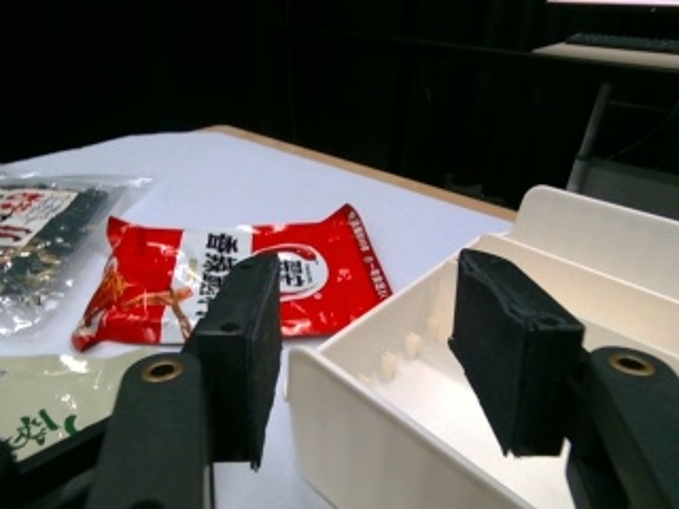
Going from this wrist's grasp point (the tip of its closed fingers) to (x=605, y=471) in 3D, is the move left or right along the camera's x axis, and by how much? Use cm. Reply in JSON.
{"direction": "right", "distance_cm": 3.1}

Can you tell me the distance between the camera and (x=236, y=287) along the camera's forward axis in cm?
8.4

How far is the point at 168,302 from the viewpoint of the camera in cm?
31.5

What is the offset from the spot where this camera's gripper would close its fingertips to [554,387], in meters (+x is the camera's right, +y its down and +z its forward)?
(0.027, 0.014, -0.039)

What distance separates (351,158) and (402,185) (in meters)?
1.23

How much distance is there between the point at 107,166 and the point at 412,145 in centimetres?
138.0

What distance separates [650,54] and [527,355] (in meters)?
1.46

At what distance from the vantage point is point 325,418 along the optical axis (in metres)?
0.17

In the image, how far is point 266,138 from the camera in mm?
707

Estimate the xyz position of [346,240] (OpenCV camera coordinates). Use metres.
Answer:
(0.006, -0.012, 0.401)

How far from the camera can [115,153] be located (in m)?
0.60

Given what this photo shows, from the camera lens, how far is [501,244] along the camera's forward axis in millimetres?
308

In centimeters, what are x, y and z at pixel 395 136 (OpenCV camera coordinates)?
(20.1, -42.4, 166.3)

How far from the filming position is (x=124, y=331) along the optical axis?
11.51 inches

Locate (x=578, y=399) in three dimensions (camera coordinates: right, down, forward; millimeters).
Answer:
(35, 21, 69)

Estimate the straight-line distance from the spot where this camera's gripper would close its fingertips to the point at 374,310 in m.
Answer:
0.14

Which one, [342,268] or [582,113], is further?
[582,113]

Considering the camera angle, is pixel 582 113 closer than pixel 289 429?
No

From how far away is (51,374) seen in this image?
259 millimetres

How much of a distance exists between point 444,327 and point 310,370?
0.502ft

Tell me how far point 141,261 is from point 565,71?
107.4 cm

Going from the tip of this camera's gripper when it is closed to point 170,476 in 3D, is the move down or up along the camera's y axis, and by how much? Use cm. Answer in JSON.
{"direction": "down", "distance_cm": 1.7}

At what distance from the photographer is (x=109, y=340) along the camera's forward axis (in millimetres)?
293

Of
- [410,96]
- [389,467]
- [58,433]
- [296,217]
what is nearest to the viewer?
[389,467]

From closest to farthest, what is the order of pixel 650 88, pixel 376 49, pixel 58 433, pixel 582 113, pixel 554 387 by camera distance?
pixel 554 387 < pixel 58 433 < pixel 650 88 < pixel 376 49 < pixel 582 113

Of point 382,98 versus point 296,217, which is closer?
point 296,217

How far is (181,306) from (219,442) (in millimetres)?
257
